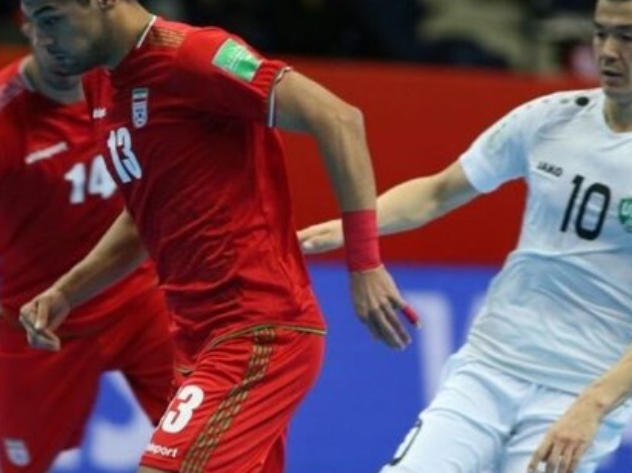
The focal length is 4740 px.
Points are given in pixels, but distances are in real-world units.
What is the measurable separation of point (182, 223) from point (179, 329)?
44cm

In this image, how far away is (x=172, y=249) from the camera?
547 inches

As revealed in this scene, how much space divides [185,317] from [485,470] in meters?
1.92

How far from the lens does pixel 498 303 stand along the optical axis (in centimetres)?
1615

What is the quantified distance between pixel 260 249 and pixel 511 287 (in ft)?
8.13

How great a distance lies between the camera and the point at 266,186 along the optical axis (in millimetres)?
13838

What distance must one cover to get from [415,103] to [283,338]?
17927 mm

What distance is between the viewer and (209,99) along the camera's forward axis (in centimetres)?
1343

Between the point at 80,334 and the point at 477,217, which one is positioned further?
the point at 477,217

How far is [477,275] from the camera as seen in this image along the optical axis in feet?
101

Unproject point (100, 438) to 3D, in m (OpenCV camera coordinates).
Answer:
(-1.29, 1.21, 28.41)

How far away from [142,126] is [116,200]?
12.9 ft

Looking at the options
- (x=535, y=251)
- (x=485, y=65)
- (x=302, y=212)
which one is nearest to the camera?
(x=535, y=251)

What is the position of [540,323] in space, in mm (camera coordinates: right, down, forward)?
(750, 290, 15826)

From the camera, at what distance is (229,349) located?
44.9ft

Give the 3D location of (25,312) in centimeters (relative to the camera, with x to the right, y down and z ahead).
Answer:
(-92, 24, 1494)

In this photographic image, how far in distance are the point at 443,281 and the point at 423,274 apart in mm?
235

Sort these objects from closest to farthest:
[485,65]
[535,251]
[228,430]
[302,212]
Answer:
[228,430] < [535,251] < [302,212] < [485,65]

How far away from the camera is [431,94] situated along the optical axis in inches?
1252

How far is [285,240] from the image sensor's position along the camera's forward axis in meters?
13.9

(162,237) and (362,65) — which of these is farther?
(362,65)

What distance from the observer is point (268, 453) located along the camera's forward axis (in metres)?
13.9

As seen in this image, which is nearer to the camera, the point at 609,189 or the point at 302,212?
the point at 609,189
